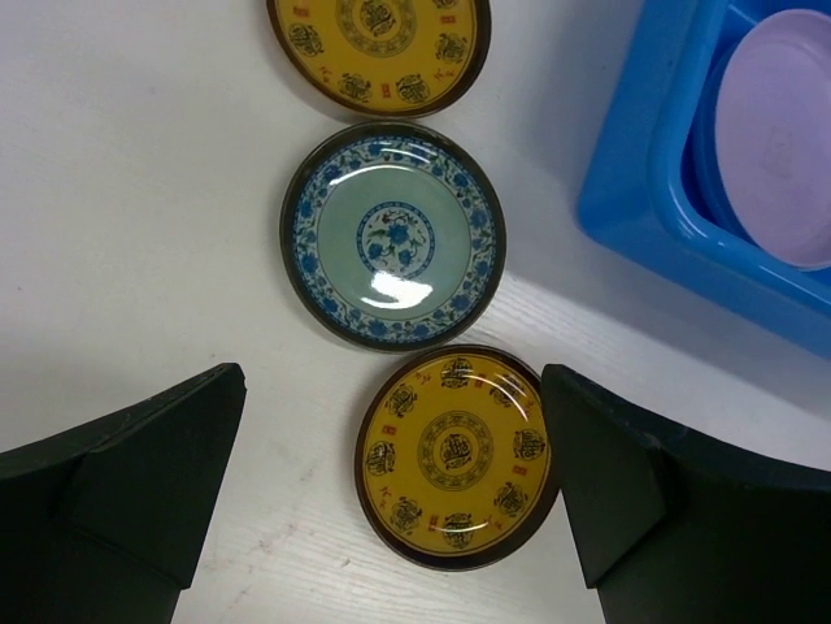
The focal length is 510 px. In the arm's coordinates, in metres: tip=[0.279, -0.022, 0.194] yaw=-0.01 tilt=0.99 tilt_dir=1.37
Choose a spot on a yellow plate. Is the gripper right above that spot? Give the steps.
Yellow plate: pixel (384, 57)
Spot straight below the gripper: (329, 364)
Offset right in the image ≈ 0.035 m
Offset up in the image ≈ 0.205 m
Image right, in the arm's axes = (cos(yaw), sin(yaw)) = (cos(-0.01), sin(-0.01)) = (1.000, -0.010)
Image up, in the arm's axes = (-sin(yaw), cos(yaw)) = (0.010, 1.000)
Move = offset right × image right + offset up × image up = 0.035 × (1.000, -0.010) + 0.205 × (0.010, 1.000) = (0.037, 0.205) m
Target = tip + move = (0.279, -0.022) + (0.037, 0.205) = (0.316, 0.183) m
Length of the move = √(0.037² + 0.205²) = 0.208 m
Lined up (within 0.02 m)? 0.208 ≥ 0.02, so no
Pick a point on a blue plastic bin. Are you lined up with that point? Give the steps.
Blue plastic bin: pixel (665, 221)
Spot straight below the gripper: (329, 364)
Offset right in the image ≈ 0.156 m
Offset up in the image ≈ 0.073 m
Image right, in the arm's axes = (cos(yaw), sin(yaw)) = (cos(-0.01), sin(-0.01)) = (1.000, -0.010)
Image up, in the arm's axes = (-sin(yaw), cos(yaw)) = (0.010, 1.000)
Move = offset right × image right + offset up × image up = 0.156 × (1.000, -0.010) + 0.073 × (0.010, 1.000) = (0.157, 0.071) m
Target = tip + move = (0.279, -0.022) + (0.157, 0.071) = (0.436, 0.049) m
Length of the move = √(0.157² + 0.071²) = 0.172 m
Lined up (within 0.02 m)? 0.172 ≥ 0.02, so no
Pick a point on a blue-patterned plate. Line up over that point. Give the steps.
Blue-patterned plate: pixel (394, 224)
Spot straight below the gripper: (329, 364)
Offset right in the image ≈ 0.042 m
Offset up in the image ≈ 0.092 m
Image right, in the arm's axes = (cos(yaw), sin(yaw)) = (cos(-0.01), sin(-0.01)) = (1.000, -0.010)
Image up, in the arm's axes = (-sin(yaw), cos(yaw)) = (0.010, 1.000)
Move = offset right × image right + offset up × image up = 0.042 × (1.000, -0.010) + 0.092 × (0.010, 1.000) = (0.043, 0.092) m
Target = tip + move = (0.279, -0.022) + (0.043, 0.092) = (0.322, 0.070) m
Length of the move = √(0.043² + 0.092²) = 0.102 m
Lined up before moving (within 0.02 m)? 0.102 ≥ 0.02, so no
